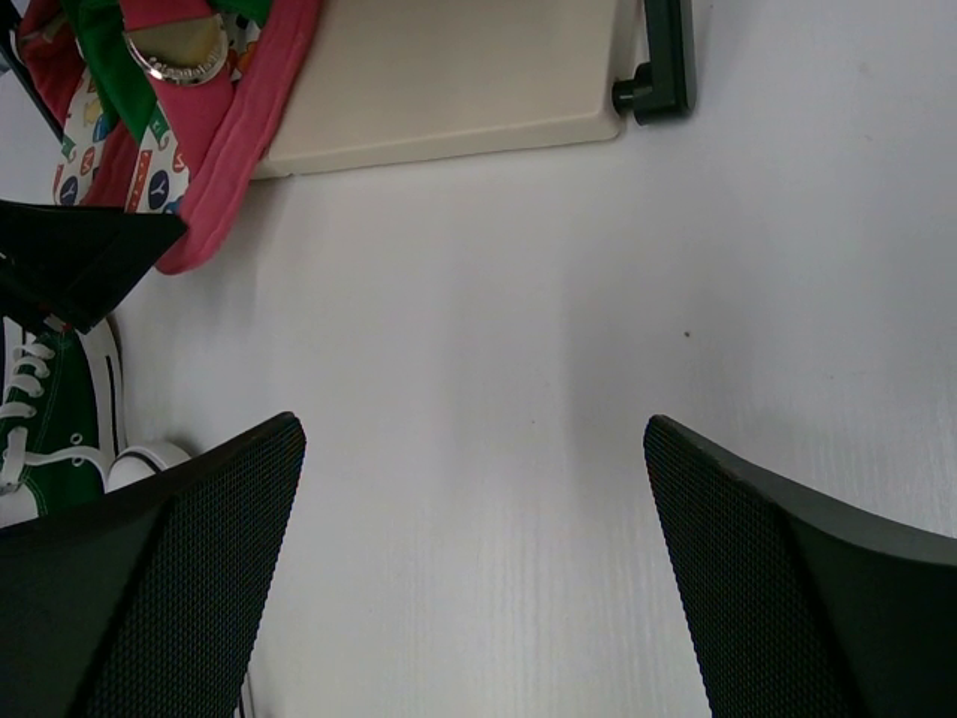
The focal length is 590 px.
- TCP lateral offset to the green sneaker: Left by 0.31 metres.
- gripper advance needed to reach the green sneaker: 0.16 metres.
